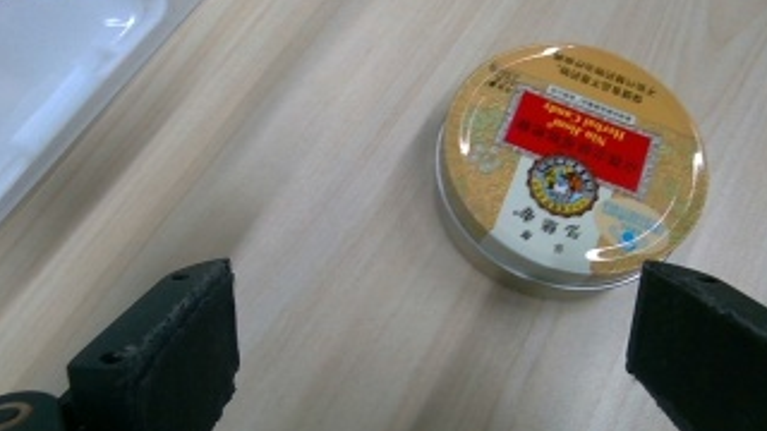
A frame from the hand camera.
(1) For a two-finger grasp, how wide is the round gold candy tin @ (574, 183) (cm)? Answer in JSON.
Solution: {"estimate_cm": 7}
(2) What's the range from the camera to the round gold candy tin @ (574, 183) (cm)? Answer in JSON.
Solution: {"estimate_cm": 13}
